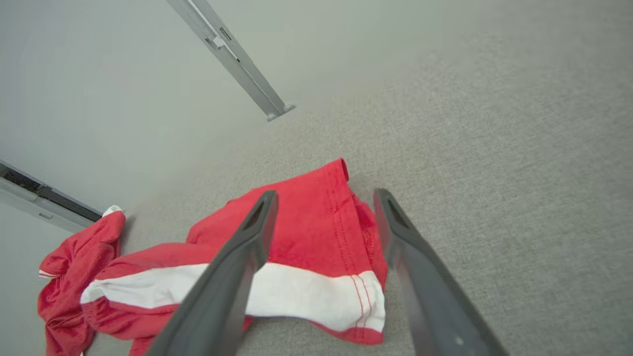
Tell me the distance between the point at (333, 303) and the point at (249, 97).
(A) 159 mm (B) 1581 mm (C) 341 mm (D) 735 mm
D
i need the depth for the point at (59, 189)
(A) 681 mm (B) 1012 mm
B
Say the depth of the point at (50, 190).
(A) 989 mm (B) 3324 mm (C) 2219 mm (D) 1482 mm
A
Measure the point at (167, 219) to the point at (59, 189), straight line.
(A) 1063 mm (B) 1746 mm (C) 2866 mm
A
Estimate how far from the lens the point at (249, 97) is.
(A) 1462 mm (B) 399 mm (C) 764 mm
C
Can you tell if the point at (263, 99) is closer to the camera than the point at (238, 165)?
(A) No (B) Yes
A
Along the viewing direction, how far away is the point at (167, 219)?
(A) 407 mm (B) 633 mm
A
